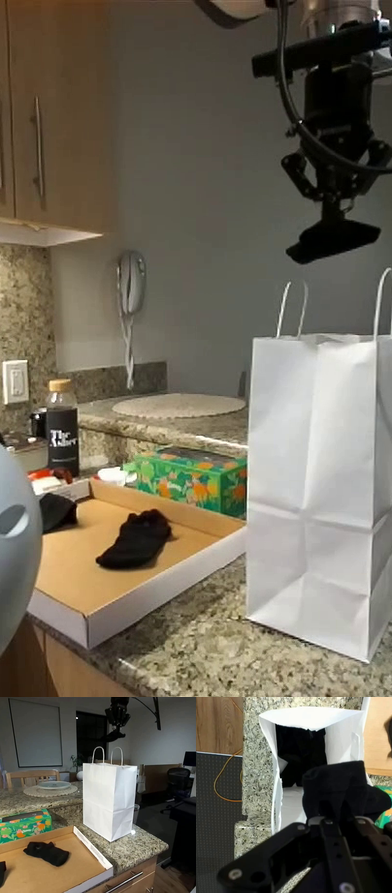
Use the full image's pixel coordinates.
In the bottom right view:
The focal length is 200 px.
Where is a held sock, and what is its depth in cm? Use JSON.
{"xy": [336, 787], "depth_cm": 14.3}
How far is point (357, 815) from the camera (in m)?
0.148
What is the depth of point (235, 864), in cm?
8.9
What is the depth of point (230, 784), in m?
1.500
